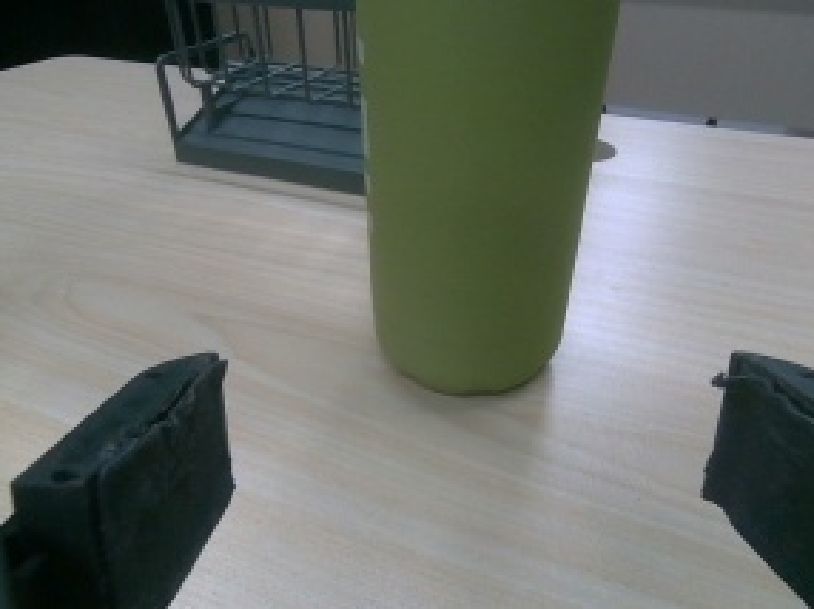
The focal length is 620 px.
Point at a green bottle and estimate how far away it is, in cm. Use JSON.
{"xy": [479, 186], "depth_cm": 16.7}
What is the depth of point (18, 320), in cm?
25.5
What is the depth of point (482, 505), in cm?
18.1
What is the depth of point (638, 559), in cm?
16.6
